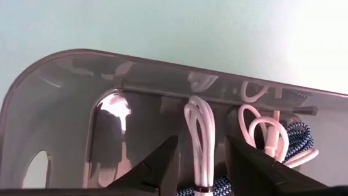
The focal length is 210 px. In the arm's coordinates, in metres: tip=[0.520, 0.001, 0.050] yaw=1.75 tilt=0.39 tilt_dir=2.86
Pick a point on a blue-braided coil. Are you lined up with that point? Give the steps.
Blue-braided coil: pixel (299, 135)
Spot straight below the gripper: (203, 143)
Error right in the picture ≈ 0.083 m
Error up in the picture ≈ -0.001 m
Picture right, in the arm's axes = (cos(yaw), sin(yaw)) = (cos(1.75), sin(1.75)) = (-0.178, 0.984)
Picture up, in the arm's axes = (-sin(yaw), cos(yaw)) = (-0.984, -0.178)
Move = error right * picture right + error up * picture up = 0.083 * (-0.178, 0.984) + (-0.001) * (-0.984, -0.178) = (-0.014, 0.082) m
Target = tip + move = (0.520, 0.001) + (-0.014, 0.082) = (0.506, 0.083) m
Length of the move = sqrt((-0.014)^2 + 0.082^2) = 0.083 m
Lined up (within 0.02 m)? 0.083 >= 0.02, so no
